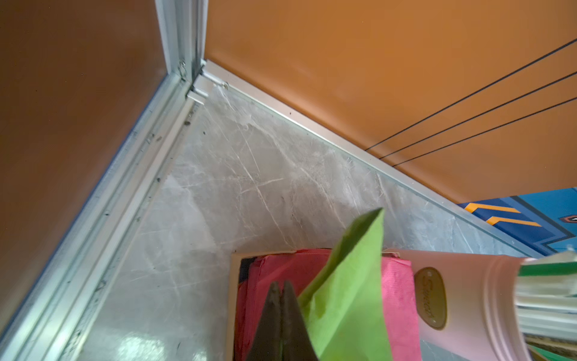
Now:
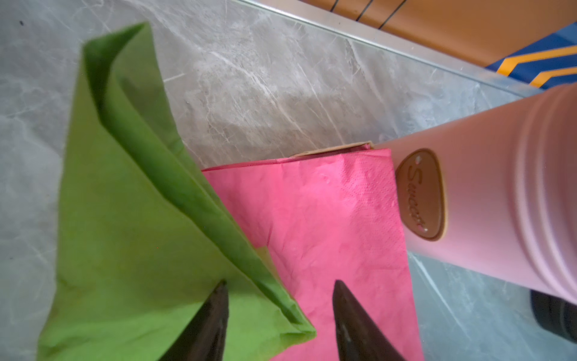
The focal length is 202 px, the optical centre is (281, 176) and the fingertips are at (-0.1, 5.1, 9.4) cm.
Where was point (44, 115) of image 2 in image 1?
[201, 189]
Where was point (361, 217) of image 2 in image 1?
[389, 304]
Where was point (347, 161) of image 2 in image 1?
[382, 262]
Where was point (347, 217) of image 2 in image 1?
[380, 302]
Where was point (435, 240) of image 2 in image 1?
[440, 330]
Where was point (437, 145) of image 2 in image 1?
[442, 269]
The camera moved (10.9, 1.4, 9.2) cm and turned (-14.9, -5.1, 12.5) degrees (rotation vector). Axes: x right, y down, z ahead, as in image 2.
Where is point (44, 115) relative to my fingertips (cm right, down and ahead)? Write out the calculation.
Same point in image 1: (201, 189)
Lens distortion: small
Corrected for the turn = (201, 189) rotated by (14.9, 5.1, -12.5) degrees = (220, 152)
Parallax in x = 220 - 44 = 176 px
Pixels from centre = 220 - 281 = -61 px
Depth = (focal length × move right - pixels from centre × move ahead) / parallax = (202 × 10.9 - (-61) × 9.2) / 176 = (2201.8 - (-561.2)) / 176 = 2763 / 176 = 15.7 cm
Right of the camera ≈ -18.5 cm
Down from the camera ≈ -4.5 cm
Offset = (right, down, depth) - fingertips = (-18.5, -4.5, 15.7) - (-0.1, 5.1, 9.4) = (-18.4, -9.6, 6.3) cm
If I closed now, would that point be between the fingertips? no
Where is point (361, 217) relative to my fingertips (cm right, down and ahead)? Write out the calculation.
Same point in image 1: (389, 304)
Lens distortion: small
Corrected for the turn = (389, 304) rotated by (14.9, 5.1, -12.5) degrees = (419, 219)
Parallax in x = 419 - 361 = 58 px
Pixels from centre = 419 - 281 = 138 px
Depth = (focal length × move right - pixels from centre × move ahead) / parallax = (202 × 10.9 - 138 × 9.2) / 58 = (2201.8 - 1269.6) / 58 = 932.2 / 58 = 16.1 cm
Right of the camera ≈ 6.4 cm
Down from the camera ≈ 3.0 cm
Offset = (right, down, depth) - fingertips = (6.4, 3.0, 16.1) - (-0.1, 5.1, 9.4) = (6.5, -2.1, 6.7) cm
If I closed now, would that point be between the fingertips? no
